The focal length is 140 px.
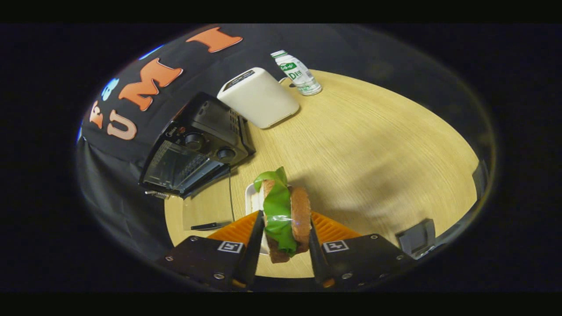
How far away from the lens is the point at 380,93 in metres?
0.239

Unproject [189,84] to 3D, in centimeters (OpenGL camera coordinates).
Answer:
(-43.6, 41.9, -45.4)

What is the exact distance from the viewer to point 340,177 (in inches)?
8.16

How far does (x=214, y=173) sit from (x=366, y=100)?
0.416 metres

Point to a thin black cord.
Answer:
[230,192]

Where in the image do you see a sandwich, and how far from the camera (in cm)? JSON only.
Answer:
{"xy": [286, 214], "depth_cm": 11.3}

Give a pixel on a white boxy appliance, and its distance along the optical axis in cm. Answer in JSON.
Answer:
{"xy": [258, 97], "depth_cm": 26.0}

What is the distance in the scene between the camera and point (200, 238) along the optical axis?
0.229ft

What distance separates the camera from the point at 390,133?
0.632ft

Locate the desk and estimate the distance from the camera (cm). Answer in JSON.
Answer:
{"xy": [372, 149], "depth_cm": 20.0}

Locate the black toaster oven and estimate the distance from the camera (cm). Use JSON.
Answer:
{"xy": [198, 146], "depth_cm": 22.2}

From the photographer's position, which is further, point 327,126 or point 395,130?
point 327,126

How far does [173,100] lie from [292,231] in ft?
2.604

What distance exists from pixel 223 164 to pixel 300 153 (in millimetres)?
188

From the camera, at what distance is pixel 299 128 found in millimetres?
303

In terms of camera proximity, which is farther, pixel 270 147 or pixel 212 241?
pixel 270 147

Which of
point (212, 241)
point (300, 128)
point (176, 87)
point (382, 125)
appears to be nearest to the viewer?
point (212, 241)

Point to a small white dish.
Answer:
[252,200]

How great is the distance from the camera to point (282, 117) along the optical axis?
32.2 cm

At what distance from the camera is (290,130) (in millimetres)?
312

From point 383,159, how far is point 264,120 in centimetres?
26.0

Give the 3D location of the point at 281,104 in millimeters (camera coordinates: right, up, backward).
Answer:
(-7, 150, -291)

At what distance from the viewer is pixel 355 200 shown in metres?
0.179
